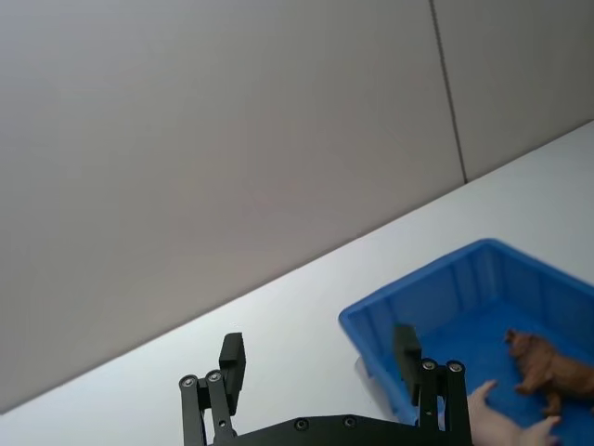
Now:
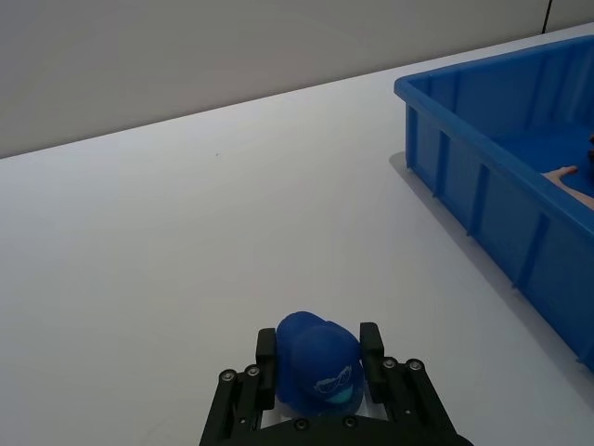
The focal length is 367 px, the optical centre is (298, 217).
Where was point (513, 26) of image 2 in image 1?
[441, 184]
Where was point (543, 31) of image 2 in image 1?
[465, 181]
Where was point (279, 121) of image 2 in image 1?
[261, 328]
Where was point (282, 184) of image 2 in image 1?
[268, 411]
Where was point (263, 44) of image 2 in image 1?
[237, 255]
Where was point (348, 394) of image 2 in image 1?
out of view
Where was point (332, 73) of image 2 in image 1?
[300, 259]
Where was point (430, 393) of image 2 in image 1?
on the gripper
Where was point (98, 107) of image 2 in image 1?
[107, 339]
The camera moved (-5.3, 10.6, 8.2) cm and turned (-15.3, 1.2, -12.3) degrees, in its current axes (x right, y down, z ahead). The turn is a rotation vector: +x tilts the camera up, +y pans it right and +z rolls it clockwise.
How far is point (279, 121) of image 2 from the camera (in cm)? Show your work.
Same point in image 1: (261, 328)
Lens distortion: small
With the camera's turn undone = (261, 328) rotated by (15.3, -1.2, 12.3) degrees = (243, 217)
Disparity in y = 217 − 121 = 96 px
Pixels from centre = 217 − 217 = 0 px
Depth = (focal length × move down − pixels from centre × move ahead) / disparity = (367 × 10.6 − 0 × 8.2) / 96 = (3890.2 − 0) / 96 = 3890.2 / 96 = 40.5 cm
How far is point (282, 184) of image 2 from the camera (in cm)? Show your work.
Same point in image 1: (268, 411)
Lens distortion: small
With the camera's turn undone = (268, 411) rotated by (15.3, -1.2, 12.3) degrees = (236, 290)
Disparity in y = 290 − 184 = 106 px
Pixels from centre = 290 − 217 = 73 px
Depth = (focal length × move down − pixels from centre × move ahead) / disparity = (367 × 10.6 − 73 × 8.2) / 106 = (3890.2 − 598.6) / 106 = 3291.6 / 106 = 31.1 cm
